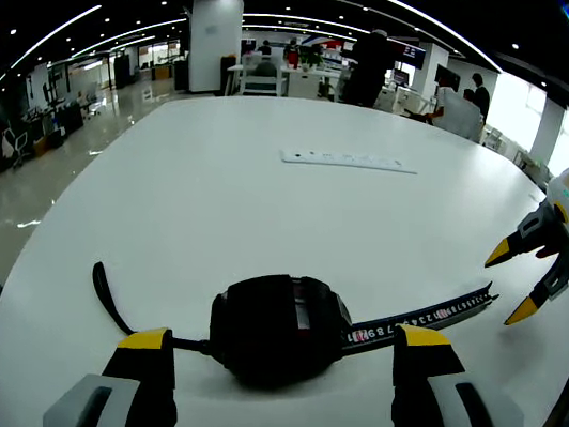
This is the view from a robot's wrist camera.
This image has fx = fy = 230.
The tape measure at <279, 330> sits 9.8cm from the camera.
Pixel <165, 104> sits 71.2cm from the camera.
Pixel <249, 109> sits 64.6cm from the camera.
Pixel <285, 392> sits 13.1cm from the camera.
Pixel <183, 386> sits 12.3cm from the camera.
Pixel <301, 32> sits 474.7cm from the camera.
